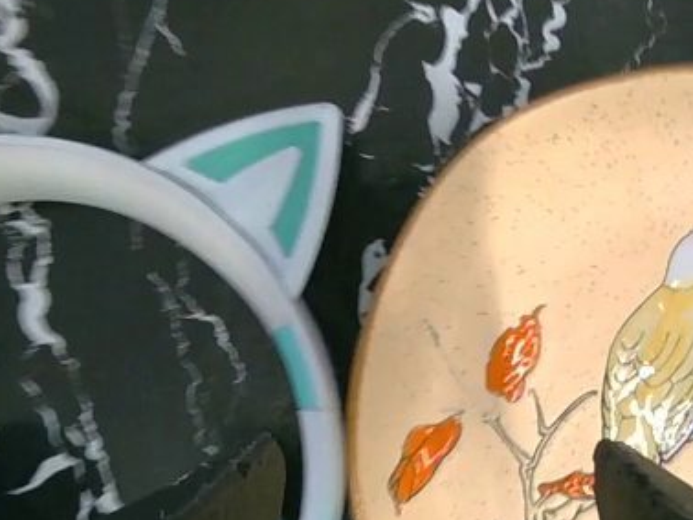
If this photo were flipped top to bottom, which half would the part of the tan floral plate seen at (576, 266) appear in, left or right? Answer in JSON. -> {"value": "right"}
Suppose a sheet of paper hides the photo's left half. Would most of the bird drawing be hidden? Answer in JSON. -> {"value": "no"}
